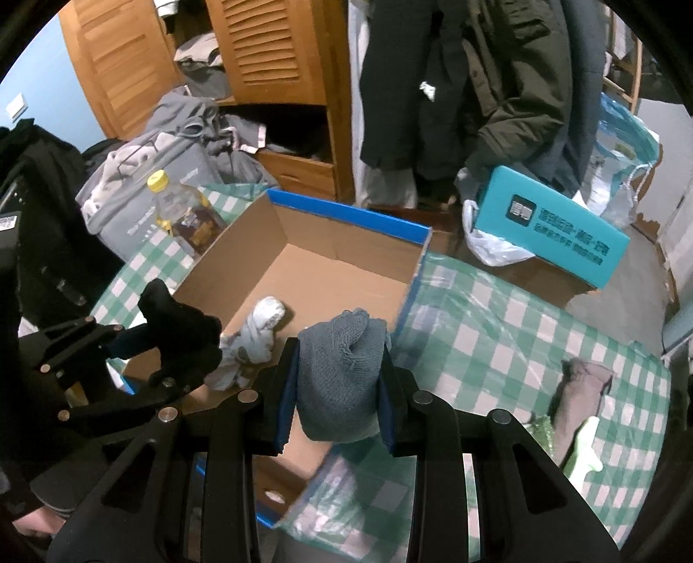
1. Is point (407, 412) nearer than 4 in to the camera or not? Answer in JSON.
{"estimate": true}
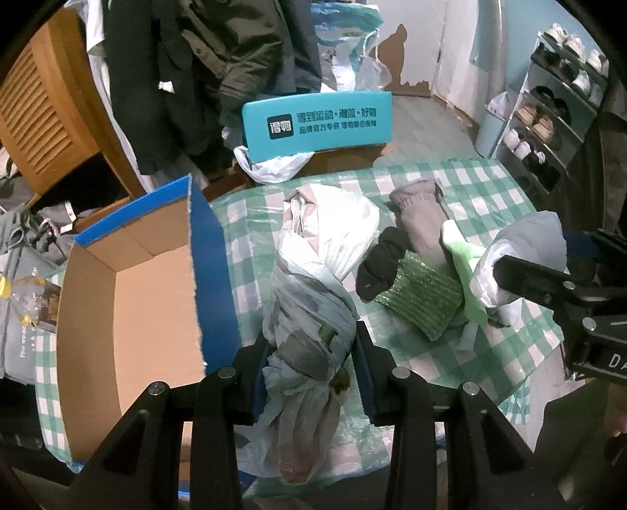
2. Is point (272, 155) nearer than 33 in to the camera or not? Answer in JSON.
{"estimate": true}
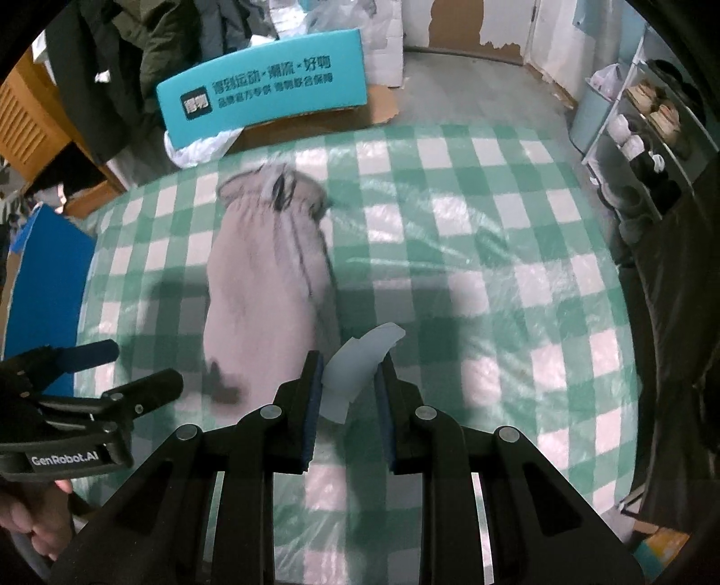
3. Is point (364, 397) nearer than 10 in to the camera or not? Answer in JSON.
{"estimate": true}
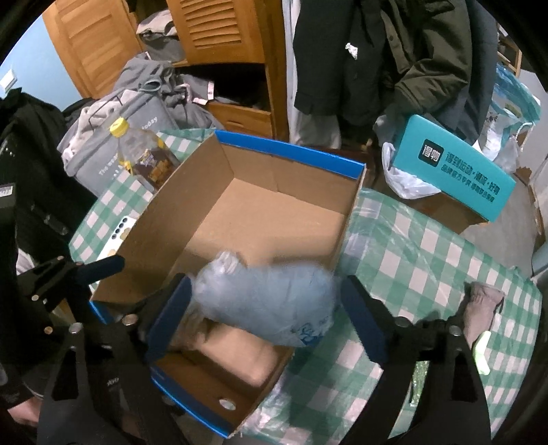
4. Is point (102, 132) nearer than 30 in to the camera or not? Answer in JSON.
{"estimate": true}
